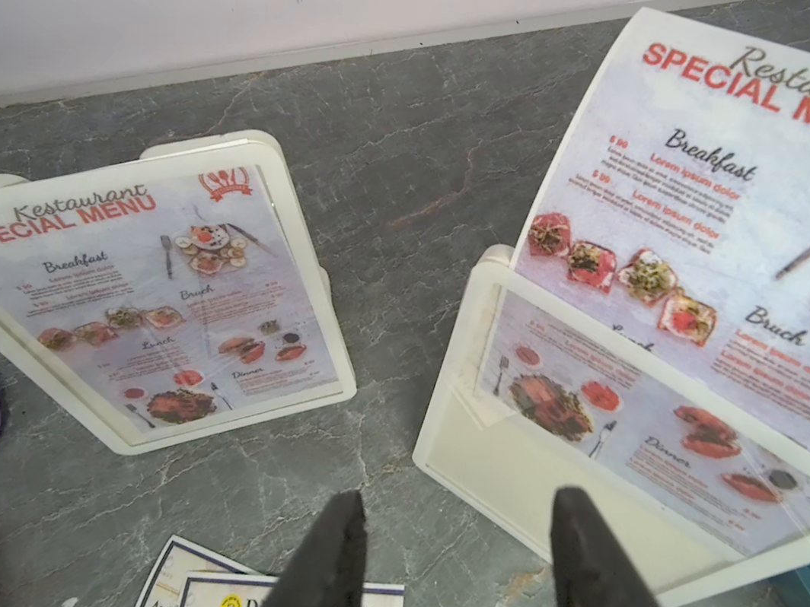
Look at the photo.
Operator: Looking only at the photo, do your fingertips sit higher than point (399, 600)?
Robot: Yes
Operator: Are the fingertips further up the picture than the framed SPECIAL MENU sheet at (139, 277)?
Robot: No
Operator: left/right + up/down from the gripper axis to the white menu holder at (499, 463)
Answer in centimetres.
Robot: Right by 3.0 cm; down by 15.8 cm
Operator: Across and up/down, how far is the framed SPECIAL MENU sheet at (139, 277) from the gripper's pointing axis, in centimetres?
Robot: Left by 15.5 cm; down by 4.8 cm
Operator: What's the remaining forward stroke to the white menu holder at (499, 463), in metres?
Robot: 0.146 m
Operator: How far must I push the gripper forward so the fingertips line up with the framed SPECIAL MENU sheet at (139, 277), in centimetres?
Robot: 15.8 cm
